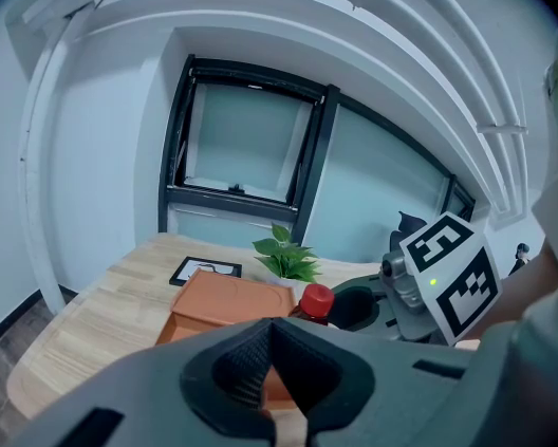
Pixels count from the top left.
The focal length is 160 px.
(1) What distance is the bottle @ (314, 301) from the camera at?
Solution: ~5.4 inches
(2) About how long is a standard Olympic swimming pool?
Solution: 50 metres
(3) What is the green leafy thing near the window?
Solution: It is a small plant, which may be artificial.
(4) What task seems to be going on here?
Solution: Grippers seem to be handling items on a table, perhaps to do with an open box.
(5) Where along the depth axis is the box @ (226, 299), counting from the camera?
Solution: ~11.6 inches
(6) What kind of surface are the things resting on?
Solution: A light wooden table
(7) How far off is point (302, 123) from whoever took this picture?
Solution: ~41.9 inches
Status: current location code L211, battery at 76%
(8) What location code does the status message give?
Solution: L211
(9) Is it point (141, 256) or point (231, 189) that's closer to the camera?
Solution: Point (141, 256)
